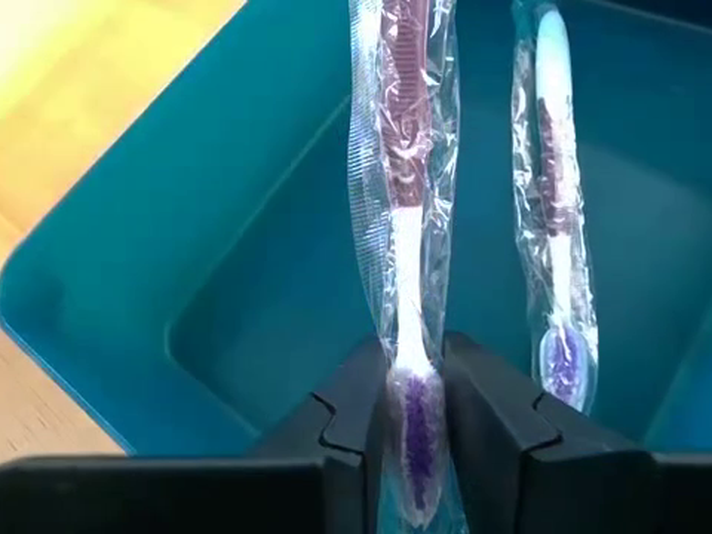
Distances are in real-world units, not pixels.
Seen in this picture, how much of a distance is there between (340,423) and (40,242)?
125mm

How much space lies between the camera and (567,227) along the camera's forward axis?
16.2cm

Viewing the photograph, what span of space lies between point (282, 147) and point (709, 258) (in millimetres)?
164

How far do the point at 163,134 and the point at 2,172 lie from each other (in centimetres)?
15.8

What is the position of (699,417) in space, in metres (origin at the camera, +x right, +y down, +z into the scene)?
(0.099, 0.043, 0.134)

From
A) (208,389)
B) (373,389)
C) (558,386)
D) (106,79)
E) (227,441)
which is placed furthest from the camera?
(106,79)

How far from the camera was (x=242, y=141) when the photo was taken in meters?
0.19

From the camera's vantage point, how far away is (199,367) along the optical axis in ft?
0.61

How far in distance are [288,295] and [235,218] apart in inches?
1.60

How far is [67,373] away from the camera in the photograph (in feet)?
0.41

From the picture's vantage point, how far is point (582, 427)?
6.2cm

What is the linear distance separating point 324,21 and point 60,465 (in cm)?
19.2

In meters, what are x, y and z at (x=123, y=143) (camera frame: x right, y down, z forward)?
(-0.072, -0.038, 0.151)

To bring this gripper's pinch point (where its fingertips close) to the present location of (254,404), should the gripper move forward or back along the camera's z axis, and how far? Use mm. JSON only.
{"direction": "forward", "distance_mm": 67}

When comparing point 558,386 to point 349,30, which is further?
point 349,30

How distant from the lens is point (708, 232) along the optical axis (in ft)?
0.53

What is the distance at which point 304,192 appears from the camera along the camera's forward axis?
207 mm

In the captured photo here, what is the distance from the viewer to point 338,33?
0.20m

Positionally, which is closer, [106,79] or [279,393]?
[279,393]

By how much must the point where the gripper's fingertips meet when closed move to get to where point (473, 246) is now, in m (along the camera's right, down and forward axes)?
(0.030, -0.026, 0.070)

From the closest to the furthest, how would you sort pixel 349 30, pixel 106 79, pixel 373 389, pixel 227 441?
pixel 373 389 < pixel 227 441 < pixel 349 30 < pixel 106 79

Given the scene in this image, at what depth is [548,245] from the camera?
0.532ft

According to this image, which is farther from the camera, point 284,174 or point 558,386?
point 284,174

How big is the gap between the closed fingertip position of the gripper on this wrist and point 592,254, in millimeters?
93

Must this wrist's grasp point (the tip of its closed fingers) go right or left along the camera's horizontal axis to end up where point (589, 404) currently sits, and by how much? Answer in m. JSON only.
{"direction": "right", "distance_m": 0.057}

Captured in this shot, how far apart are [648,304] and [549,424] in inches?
4.64

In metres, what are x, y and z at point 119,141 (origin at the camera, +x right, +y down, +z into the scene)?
(-0.073, -0.039, 0.150)
